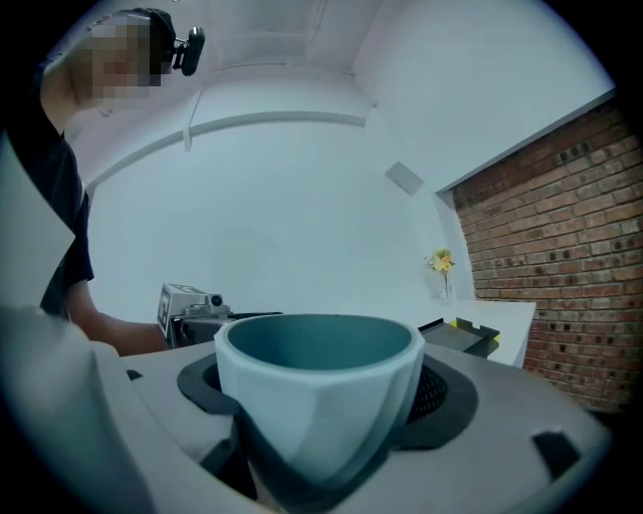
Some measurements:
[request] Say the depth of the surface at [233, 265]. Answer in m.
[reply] 0.590 m
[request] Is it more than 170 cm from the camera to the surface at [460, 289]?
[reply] no
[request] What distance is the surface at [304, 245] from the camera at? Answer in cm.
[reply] 66.9 cm
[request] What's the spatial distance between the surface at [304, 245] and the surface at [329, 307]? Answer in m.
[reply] 0.298 m
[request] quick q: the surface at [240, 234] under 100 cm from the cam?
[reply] yes
